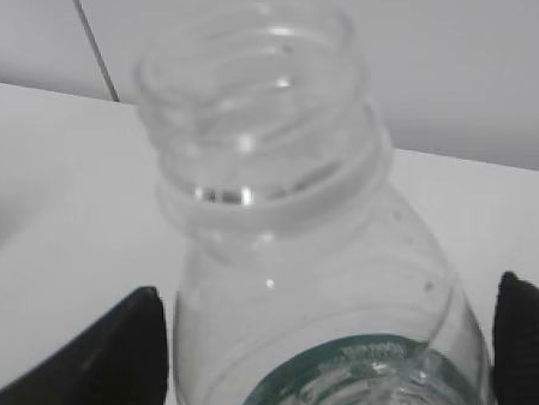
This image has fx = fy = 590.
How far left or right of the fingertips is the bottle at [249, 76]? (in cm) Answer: left: 4.9
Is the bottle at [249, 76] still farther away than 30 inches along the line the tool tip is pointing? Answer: nope
